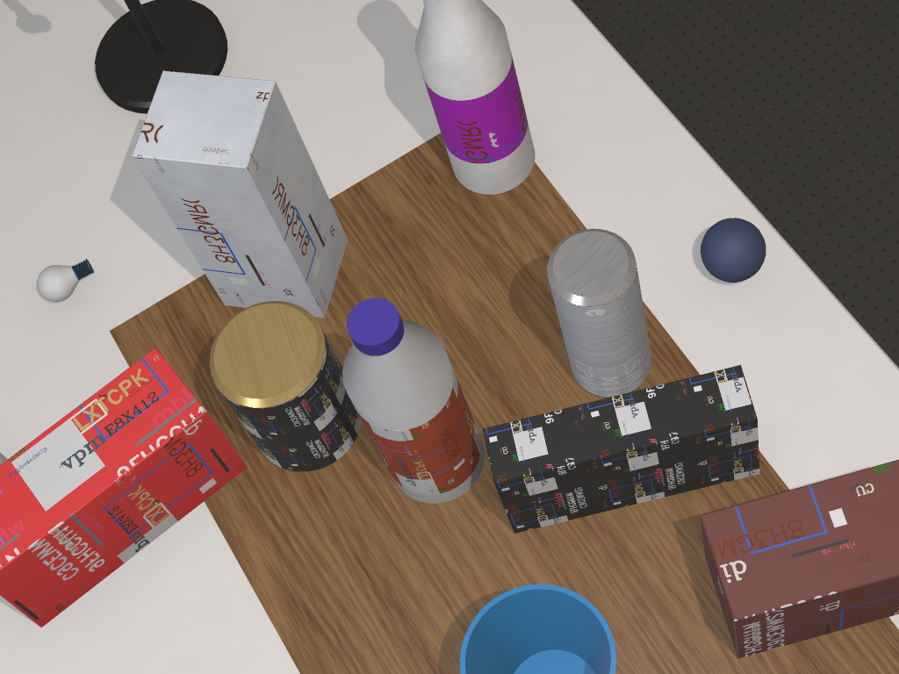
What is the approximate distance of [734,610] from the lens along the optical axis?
94.3 centimetres

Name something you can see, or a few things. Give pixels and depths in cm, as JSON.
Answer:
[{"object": "can", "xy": [600, 311], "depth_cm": 99.1}]

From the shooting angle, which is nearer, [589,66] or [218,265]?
[218,265]

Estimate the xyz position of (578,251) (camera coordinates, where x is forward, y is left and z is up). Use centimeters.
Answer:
(99.8, -7.7, 5.1)

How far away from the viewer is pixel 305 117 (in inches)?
49.18

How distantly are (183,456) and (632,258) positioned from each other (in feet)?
1.019

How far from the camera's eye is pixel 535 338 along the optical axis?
1129 millimetres

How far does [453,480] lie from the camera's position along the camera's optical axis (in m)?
1.062

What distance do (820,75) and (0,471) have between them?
3.999 ft

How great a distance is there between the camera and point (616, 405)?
1001mm

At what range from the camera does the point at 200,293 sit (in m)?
1.193

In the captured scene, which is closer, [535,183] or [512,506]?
[512,506]

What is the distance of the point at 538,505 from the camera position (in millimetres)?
1033

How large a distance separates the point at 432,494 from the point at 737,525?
0.207m

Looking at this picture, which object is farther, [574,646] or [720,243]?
[720,243]

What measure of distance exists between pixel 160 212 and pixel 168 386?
0.218m

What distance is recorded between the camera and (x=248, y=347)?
3.401ft

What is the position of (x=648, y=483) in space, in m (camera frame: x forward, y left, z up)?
(1.035, -0.123, -0.090)
